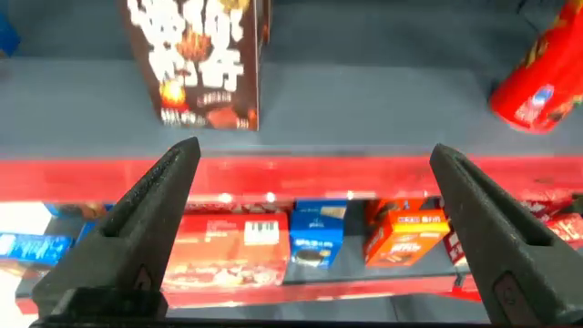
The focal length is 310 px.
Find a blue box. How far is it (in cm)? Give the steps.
Location: (316, 230)
Edges: (290, 235), (340, 244)
Span in pixels = sqrt((340 - 290)**2 + (244 - 235)**2) = 51 px
Real span ~ 9.0 cm
Distance from the camera = focal length * real span / span in pixels = 310 * 9.0 / 51 = 54.7 cm
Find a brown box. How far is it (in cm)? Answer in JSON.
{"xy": [197, 37], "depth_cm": 19.8}
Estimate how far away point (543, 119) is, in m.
0.29
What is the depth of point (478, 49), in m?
0.40
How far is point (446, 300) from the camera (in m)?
0.98
